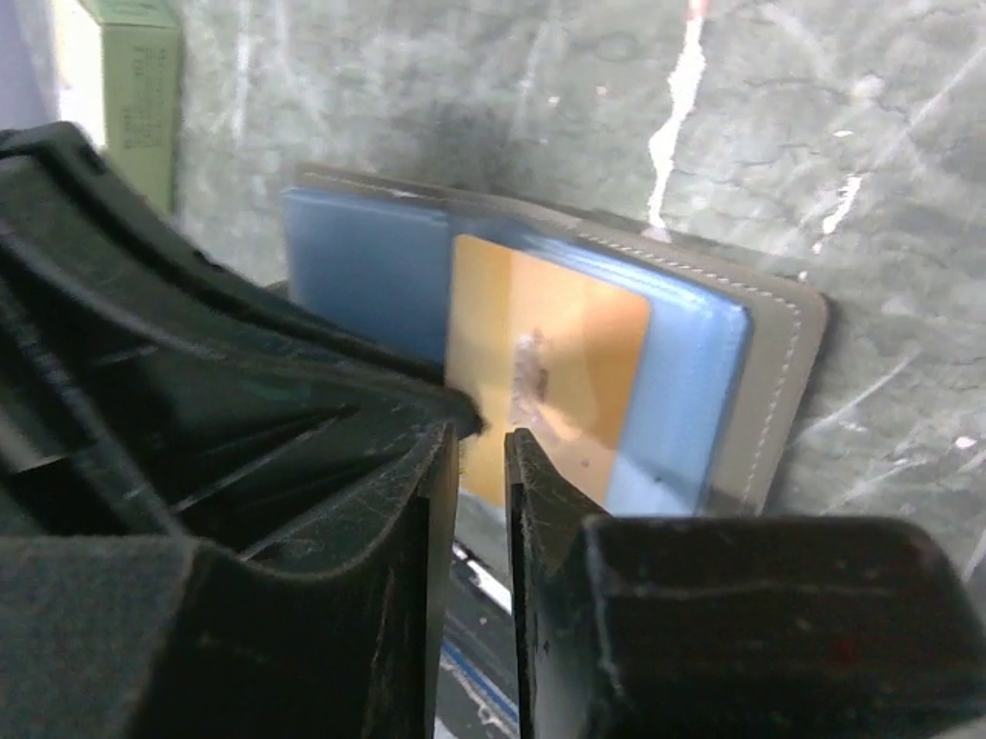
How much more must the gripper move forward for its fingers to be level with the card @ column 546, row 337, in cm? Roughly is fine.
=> 2
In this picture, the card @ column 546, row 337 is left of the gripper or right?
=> right
